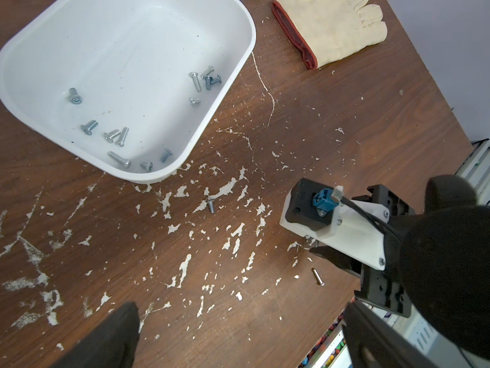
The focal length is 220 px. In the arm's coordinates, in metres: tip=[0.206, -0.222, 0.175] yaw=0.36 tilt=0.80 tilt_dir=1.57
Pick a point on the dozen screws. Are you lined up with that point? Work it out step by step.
Dozen screws: pixel (113, 134)
Where the gripper would land, going straight down: (190, 276)
Error right in the image ≈ -0.095 m
Error up in the image ≈ 0.143 m
Image right, in the arm's axes = (cos(yaw), sin(yaw)) = (cos(0.36), sin(0.36)) = (0.936, 0.352)
Image up, in the arm's axes = (-sin(yaw), cos(yaw)) = (-0.352, 0.936)
Move = error right × image right + error up × image up = -0.095 × (0.936, 0.352) + 0.143 × (-0.352, 0.936) = (-0.139, 0.100) m
Goal = tip + move = (0.206, -0.222) + (-0.139, 0.100) = (0.067, -0.122) m
Distance to move = √((-0.139)² + 0.100²) = 0.171 m
Lined up (within 0.02 m)? 0.171 ≥ 0.02, so no
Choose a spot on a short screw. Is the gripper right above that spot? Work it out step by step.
Short screw: pixel (211, 205)
Where the gripper would land, going straight down: (190, 276)
Error right in the image ≈ 0.020 m
Error up in the image ≈ 0.076 m
Image right, in the arm's axes = (cos(yaw), sin(yaw)) = (cos(0.36), sin(0.36)) = (0.936, 0.352)
Image up, in the arm's axes = (-sin(yaw), cos(yaw)) = (-0.352, 0.936)
Move = error right × image right + error up × image up = 0.020 × (0.936, 0.352) + 0.076 × (-0.352, 0.936) = (-0.008, 0.078) m
Goal = tip + move = (0.206, -0.222) + (-0.008, 0.078) = (0.198, -0.144) m
Distance to move = √((-0.008)² + 0.078²) = 0.078 m
Lined up (within 0.02 m)? 0.078 ≥ 0.02, so no
